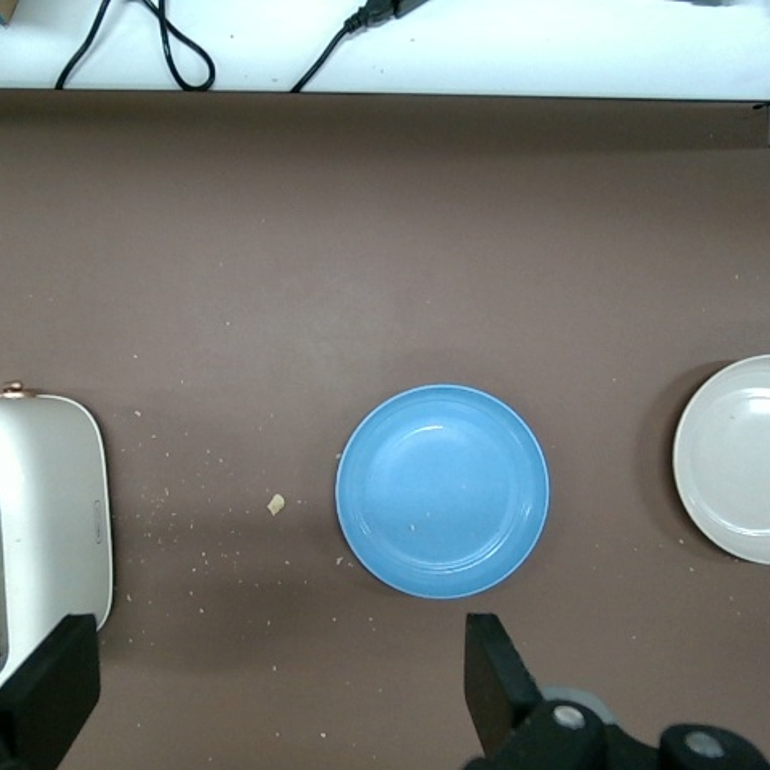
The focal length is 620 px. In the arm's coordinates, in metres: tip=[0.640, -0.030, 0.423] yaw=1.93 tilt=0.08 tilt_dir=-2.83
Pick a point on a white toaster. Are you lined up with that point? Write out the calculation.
White toaster: pixel (47, 483)
Going straight down, the gripper lands at: (311, 454)
Gap right in the image ~ -0.193 m
Gap up in the image ~ -0.003 m
Image right, in the arm's axes = (cos(yaw), sin(yaw)) = (cos(1.93), sin(1.93)) = (-0.352, 0.936)
Image up, in the arm's axes = (-sin(yaw), cos(yaw)) = (-0.936, -0.352)
Move = gap right * image right + gap up * image up = -0.193 * (-0.352, 0.936) + (-0.003) * (-0.936, -0.352) = (0.071, -0.180) m
New position = tip + move = (0.640, -0.030) + (0.071, -0.180) = (0.711, -0.210) m
Distance to move = sqrt(0.071**2 + (-0.180)**2) = 0.193 m
Lined up (within 0.02 m)? 0.193 >= 0.02, so no
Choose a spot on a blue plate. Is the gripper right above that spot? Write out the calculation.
Blue plate: pixel (445, 490)
Going straight down, the gripper lands at: (311, 454)
Gap right in the image ~ 0.126 m
Gap up in the image ~ -0.035 m
Image right, in the arm's axes = (cos(yaw), sin(yaw)) = (cos(1.93), sin(1.93)) = (-0.352, 0.936)
Image up, in the arm's axes = (-sin(yaw), cos(yaw)) = (-0.936, -0.352)
Move = gap right * image right + gap up * image up = 0.126 * (-0.352, 0.936) + (-0.035) * (-0.936, -0.352) = (-0.012, 0.130) m
New position = tip + move = (0.640, -0.030) + (-0.012, 0.130) = (0.628, 0.100) m
Distance to move = sqrt((-0.012)**2 + 0.130**2) = 0.131 m
Lined up (within 0.02 m)? 0.131 >= 0.02, so no
